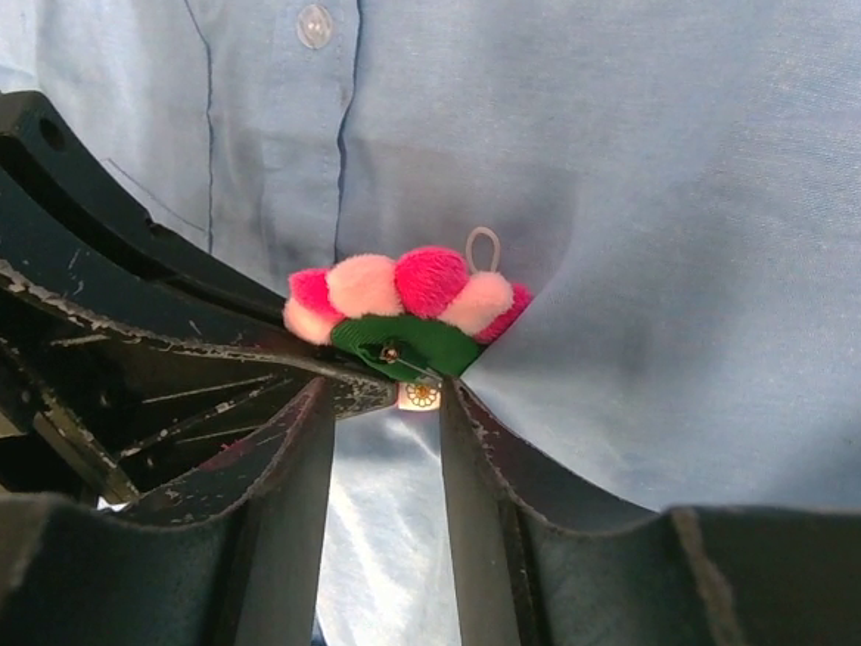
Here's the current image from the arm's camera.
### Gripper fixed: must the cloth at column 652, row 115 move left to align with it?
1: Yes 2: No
1

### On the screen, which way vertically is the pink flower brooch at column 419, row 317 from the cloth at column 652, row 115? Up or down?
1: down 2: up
1

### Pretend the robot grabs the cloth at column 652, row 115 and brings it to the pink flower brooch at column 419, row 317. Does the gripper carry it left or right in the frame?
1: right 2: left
2

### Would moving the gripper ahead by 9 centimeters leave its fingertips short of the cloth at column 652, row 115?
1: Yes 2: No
2

